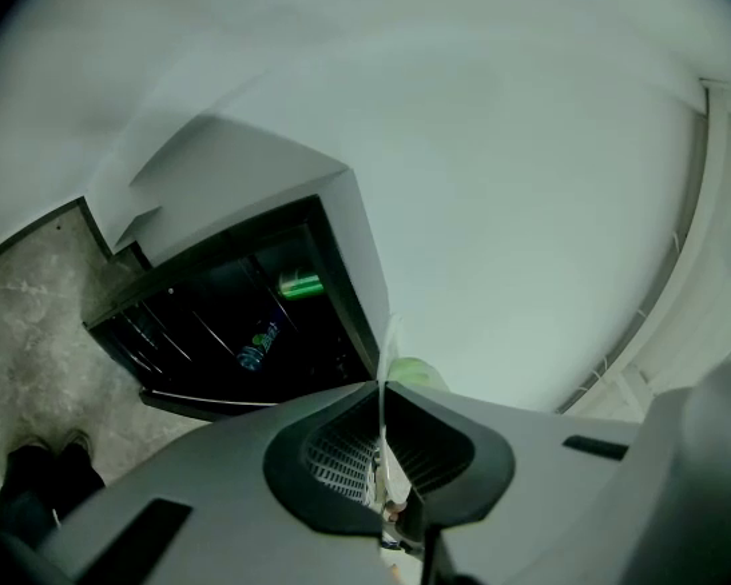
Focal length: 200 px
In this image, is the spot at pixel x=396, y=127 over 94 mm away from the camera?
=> yes
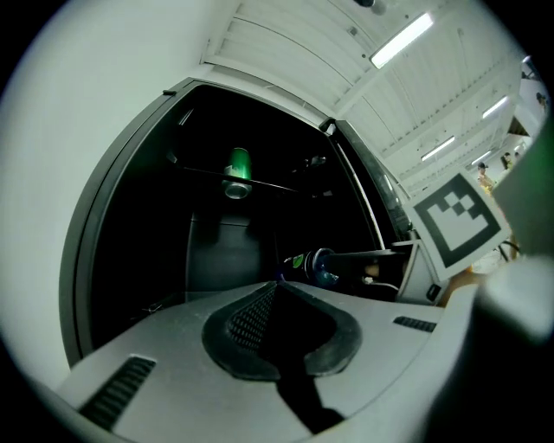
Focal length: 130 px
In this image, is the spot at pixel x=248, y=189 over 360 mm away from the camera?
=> no
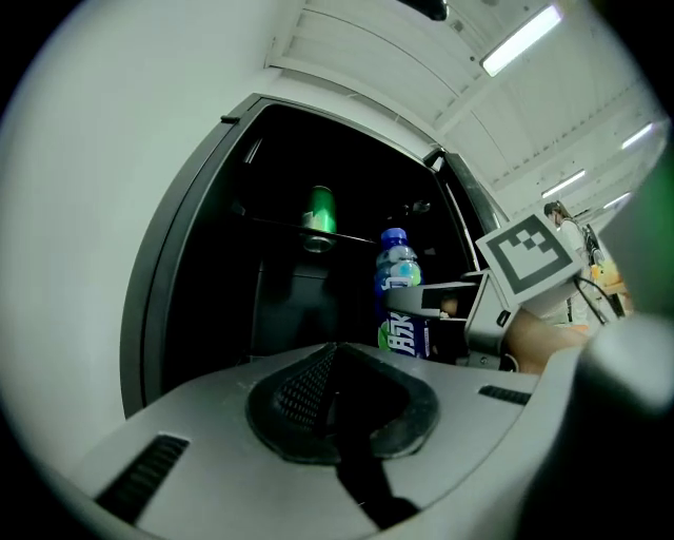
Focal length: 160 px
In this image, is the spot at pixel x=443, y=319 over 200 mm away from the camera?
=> no
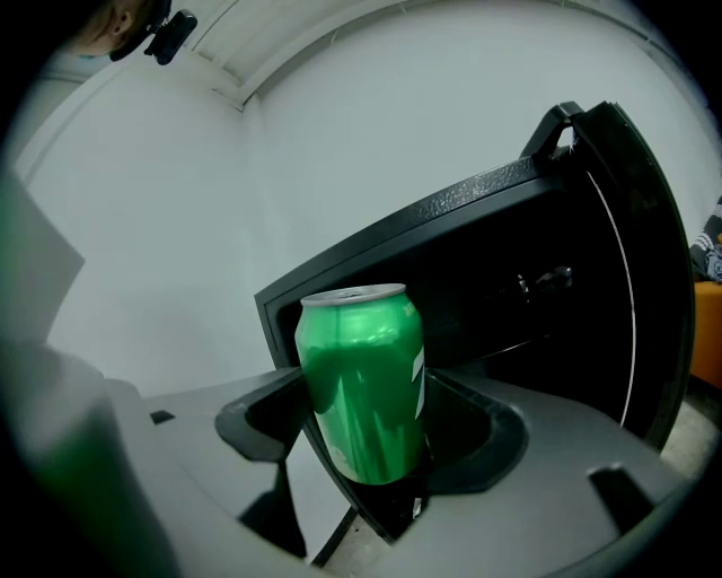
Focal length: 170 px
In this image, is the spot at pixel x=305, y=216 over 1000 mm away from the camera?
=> no
